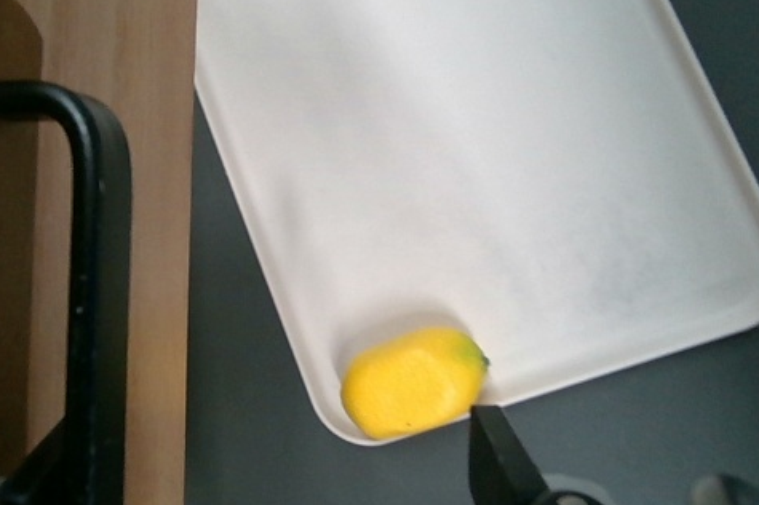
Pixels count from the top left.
Do you know how wide the lemon seen at (411, 384) is? Answer in a sentence.
Answer: The lemon seen at (411, 384) has a width of 2.0in.
The lemon seen at (411, 384) length? Answer in a sentence.
Answer: The estimate for the length of the lemon seen at (411, 384) is 3.1in.
Camera-to-lemon seen at (411, 384) range? Answer in a sentence.
Answer: From the lens, the lemon seen at (411, 384) is about 12.6in away.
